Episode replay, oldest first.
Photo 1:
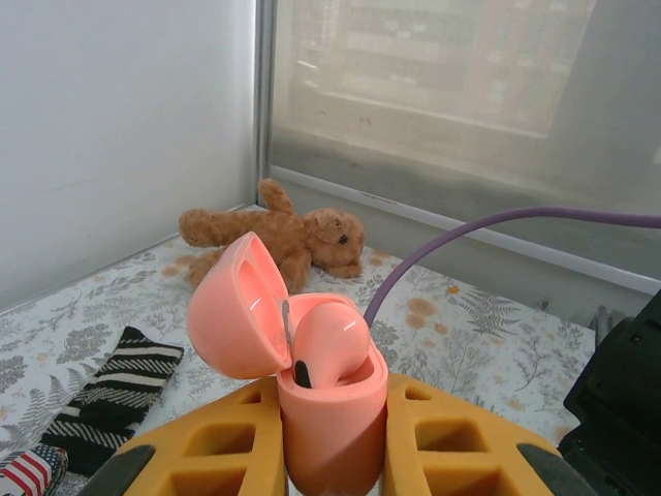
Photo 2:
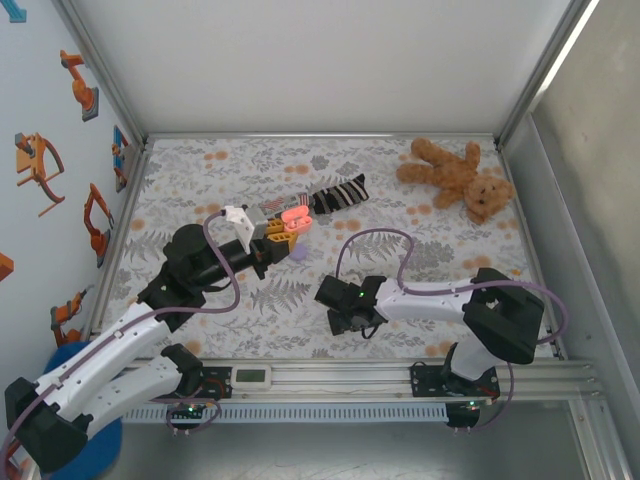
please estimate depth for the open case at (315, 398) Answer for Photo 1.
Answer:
2.8 inches
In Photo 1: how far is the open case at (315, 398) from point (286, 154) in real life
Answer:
37.4 inches
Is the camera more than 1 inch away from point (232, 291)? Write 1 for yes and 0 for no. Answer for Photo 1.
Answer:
1
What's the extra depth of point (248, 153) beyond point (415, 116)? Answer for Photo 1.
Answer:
5.7 inches
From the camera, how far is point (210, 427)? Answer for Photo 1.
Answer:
2.8 inches
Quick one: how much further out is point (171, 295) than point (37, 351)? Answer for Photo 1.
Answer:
4.9 inches
